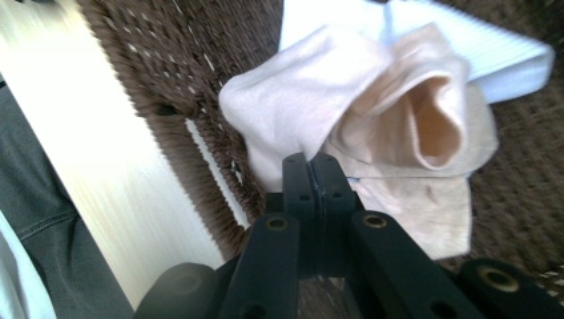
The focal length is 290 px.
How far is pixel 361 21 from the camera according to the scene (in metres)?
0.211

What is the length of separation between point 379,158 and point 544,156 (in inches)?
5.16

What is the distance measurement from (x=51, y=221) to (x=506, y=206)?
1.665 ft

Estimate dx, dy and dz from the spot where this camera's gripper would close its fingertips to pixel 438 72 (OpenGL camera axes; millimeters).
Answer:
(61, 48, -16)

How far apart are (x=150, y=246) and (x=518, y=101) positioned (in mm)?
328

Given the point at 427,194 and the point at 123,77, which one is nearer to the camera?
the point at 123,77

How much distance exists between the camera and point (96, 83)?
0.843 ft

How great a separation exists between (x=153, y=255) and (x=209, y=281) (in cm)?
24.6

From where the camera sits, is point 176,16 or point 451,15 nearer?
point 451,15

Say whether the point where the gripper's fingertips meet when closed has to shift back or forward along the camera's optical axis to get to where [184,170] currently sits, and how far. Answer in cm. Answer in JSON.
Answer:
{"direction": "forward", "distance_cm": 2.6}

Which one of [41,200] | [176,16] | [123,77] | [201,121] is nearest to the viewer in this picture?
[123,77]

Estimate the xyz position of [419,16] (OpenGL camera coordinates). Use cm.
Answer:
(9.5, 9.9, -19.7)

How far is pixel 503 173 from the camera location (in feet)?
0.724

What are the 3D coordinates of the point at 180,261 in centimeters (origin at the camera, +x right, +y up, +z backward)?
(-9.3, -9.4, -26.7)

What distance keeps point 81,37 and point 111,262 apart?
0.209 m

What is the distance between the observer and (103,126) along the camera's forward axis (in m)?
0.261

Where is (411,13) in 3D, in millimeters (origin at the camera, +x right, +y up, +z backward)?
(91, 101, -199)

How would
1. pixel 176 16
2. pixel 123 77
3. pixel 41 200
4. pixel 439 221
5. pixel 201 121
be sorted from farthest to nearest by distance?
pixel 41 200, pixel 176 16, pixel 439 221, pixel 201 121, pixel 123 77

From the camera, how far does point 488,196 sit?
224 millimetres

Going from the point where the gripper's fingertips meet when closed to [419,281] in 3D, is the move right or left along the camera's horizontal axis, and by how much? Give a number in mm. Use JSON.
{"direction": "right", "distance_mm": 16}

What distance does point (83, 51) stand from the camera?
0.255 m

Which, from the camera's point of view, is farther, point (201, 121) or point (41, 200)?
point (41, 200)

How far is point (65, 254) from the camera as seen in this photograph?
378mm

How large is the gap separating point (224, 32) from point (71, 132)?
0.560 ft

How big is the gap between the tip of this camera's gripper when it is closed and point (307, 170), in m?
0.006

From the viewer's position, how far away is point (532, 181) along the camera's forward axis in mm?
219

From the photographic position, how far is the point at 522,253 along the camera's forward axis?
0.739 ft
